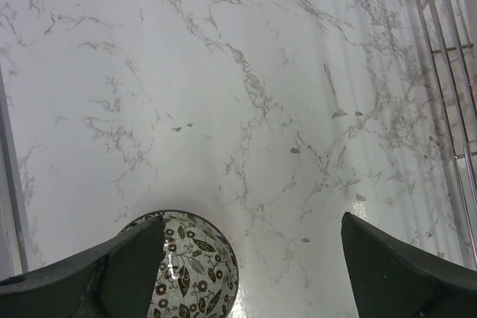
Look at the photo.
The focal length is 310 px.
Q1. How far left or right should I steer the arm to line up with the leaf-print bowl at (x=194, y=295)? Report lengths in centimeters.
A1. Maybe 5.9 centimeters to the left.

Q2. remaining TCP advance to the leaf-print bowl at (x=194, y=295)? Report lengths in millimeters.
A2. 27 millimeters in the pointing direction.

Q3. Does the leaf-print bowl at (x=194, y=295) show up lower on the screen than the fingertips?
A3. Yes.

